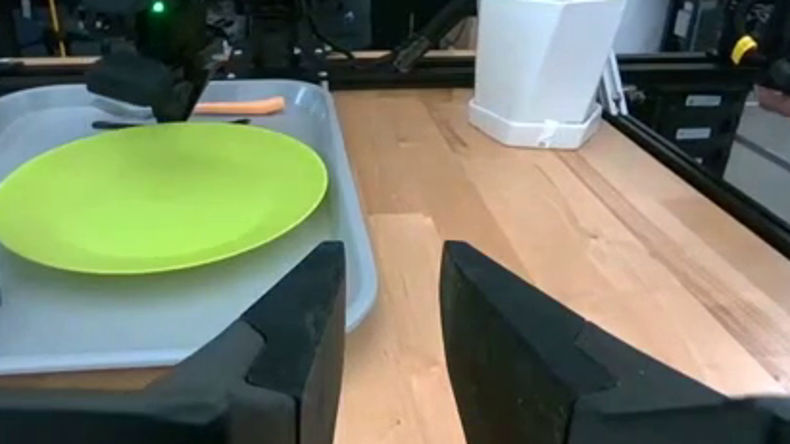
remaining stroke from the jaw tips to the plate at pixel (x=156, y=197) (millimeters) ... 350
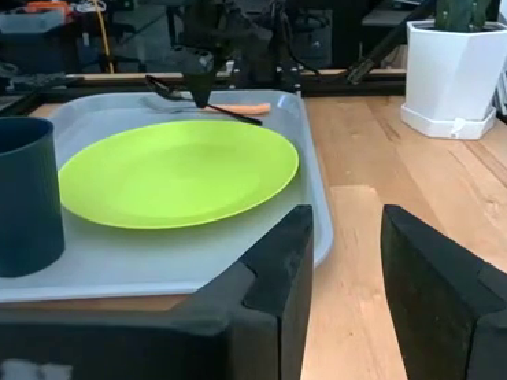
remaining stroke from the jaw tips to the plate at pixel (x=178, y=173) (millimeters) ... 350
